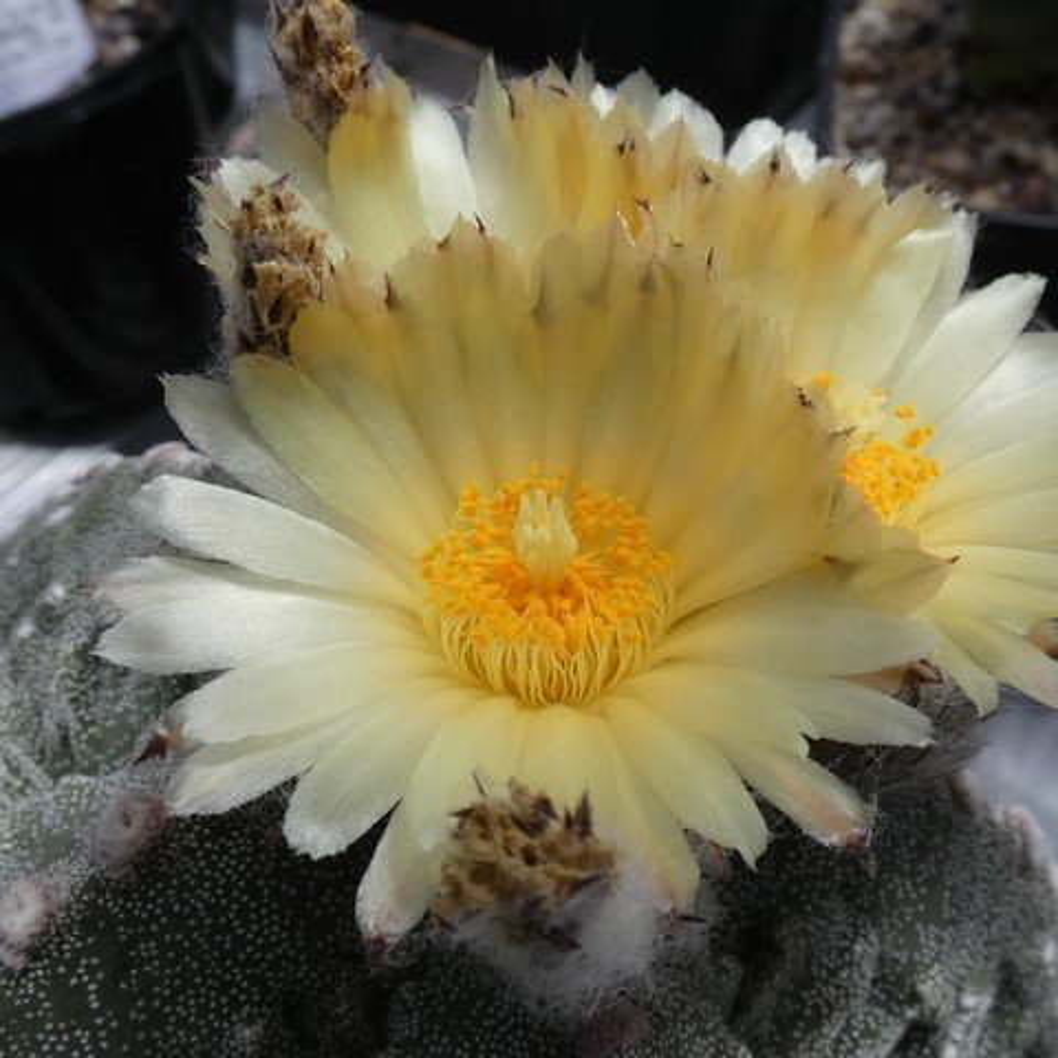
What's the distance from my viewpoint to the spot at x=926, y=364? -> Looks like 17.9 cm.
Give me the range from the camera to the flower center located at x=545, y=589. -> It's about 17.9 cm away.
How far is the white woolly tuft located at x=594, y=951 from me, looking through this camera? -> Roughly 14.5 cm from the viewpoint.
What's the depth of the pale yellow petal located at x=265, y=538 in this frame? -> Depth: 16.5 cm.
